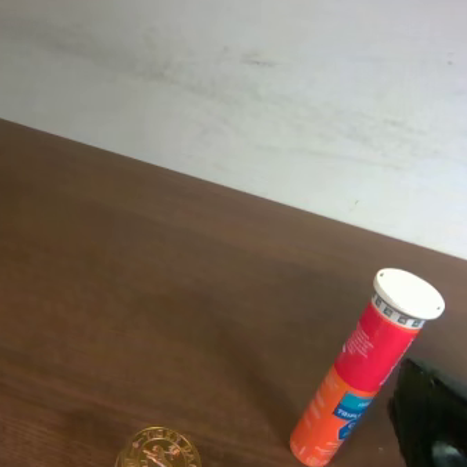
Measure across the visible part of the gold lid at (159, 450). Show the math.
Physical size ≈ 4.3 cm
Opposite edges: (123, 450), (195, 450)
Apparent size = 195 - 123 = 72 px
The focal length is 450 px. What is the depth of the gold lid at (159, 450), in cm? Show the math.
Distance from the camera = focal length · physical size / apparent size = 450 · 4.3 / 72 = 26.9 cm
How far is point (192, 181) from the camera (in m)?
0.618
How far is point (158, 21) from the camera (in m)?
0.553
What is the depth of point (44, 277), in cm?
38.0
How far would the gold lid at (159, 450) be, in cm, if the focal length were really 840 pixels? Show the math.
Distance from the camera = focal length · physical size / apparent size = 840 · 4.3 / 72 = 50.2 cm
